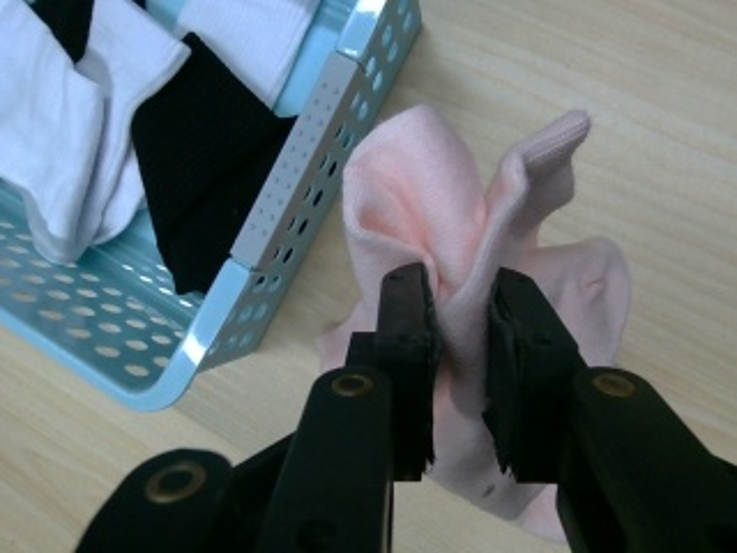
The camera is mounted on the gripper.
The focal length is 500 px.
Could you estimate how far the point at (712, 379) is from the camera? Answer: 8.2 inches
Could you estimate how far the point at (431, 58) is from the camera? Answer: 9.6 inches
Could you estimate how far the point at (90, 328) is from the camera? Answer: 8.5 inches
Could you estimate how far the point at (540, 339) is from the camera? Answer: 3.0 inches
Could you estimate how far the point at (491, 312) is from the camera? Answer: 3.6 inches
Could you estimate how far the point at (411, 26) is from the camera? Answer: 9.1 inches
